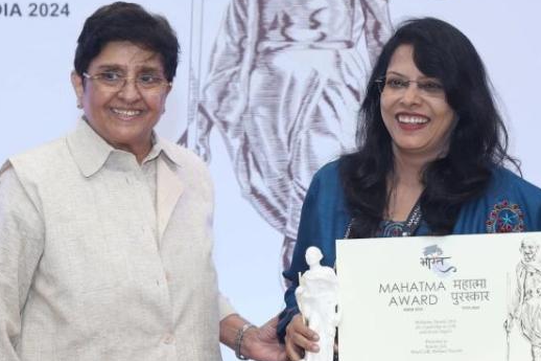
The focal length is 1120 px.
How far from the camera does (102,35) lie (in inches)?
94.1

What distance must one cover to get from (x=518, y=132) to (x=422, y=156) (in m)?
2.03

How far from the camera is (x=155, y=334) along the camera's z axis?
233cm

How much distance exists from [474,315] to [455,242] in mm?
147

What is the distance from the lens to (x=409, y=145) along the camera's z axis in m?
2.31

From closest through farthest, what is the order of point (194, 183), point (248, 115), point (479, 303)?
point (479, 303) < point (194, 183) < point (248, 115)

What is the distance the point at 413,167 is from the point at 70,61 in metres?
2.18

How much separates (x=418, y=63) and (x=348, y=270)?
467 mm

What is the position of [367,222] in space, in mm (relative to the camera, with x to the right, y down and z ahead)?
(203, 87, 2334)

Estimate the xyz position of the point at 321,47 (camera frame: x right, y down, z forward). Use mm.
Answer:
(194, -506, 4246)

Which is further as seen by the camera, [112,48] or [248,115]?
[248,115]

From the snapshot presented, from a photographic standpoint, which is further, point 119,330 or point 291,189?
point 291,189

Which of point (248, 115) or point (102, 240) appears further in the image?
point (248, 115)

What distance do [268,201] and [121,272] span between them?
1987mm

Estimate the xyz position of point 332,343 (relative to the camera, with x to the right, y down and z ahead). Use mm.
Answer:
(122, 318, 2189)

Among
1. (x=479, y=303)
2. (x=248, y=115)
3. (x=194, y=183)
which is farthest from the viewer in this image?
(x=248, y=115)

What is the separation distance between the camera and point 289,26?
423cm

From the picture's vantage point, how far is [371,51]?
4.27 m

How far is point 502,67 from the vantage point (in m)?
4.32

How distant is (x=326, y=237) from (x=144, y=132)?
46cm

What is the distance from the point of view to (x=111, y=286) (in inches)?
90.8

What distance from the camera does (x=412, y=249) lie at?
85.7 inches

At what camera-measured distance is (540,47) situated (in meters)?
4.32
